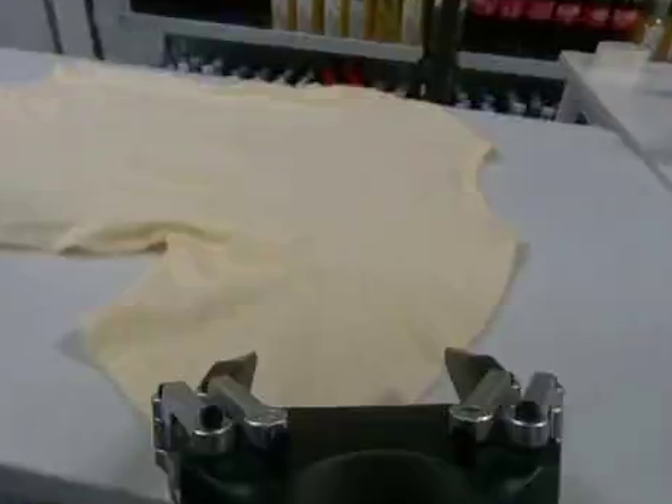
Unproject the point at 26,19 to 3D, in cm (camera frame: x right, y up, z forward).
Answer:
(-132.8, 99.5, 208.2)

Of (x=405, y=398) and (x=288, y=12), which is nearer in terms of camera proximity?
(x=405, y=398)

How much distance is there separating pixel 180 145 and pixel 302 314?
282mm

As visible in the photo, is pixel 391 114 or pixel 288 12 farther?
pixel 288 12

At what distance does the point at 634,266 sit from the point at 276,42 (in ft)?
4.026

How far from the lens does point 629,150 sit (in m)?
0.606

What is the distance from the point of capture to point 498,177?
496 millimetres

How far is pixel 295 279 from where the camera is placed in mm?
329

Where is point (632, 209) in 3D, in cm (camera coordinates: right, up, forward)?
(28.8, 4.1, 46.1)

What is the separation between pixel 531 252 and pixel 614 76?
798 millimetres

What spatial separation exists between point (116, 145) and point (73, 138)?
0.047 m

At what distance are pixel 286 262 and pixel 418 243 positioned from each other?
107 millimetres

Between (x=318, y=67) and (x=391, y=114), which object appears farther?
(x=318, y=67)

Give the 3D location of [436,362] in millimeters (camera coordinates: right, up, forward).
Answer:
(57, -63, 274)

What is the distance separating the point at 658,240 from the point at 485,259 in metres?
0.176

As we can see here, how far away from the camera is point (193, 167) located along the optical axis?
1.500ft

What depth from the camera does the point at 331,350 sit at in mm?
276

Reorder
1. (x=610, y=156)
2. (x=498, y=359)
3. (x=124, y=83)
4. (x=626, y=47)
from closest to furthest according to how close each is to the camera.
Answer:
1. (x=498, y=359)
2. (x=610, y=156)
3. (x=124, y=83)
4. (x=626, y=47)

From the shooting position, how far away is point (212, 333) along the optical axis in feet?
0.920

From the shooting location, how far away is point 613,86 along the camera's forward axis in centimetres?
89.2

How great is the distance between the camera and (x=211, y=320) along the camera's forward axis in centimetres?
28.9

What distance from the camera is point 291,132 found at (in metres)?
0.548

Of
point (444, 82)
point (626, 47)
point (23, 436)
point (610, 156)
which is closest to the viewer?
point (23, 436)
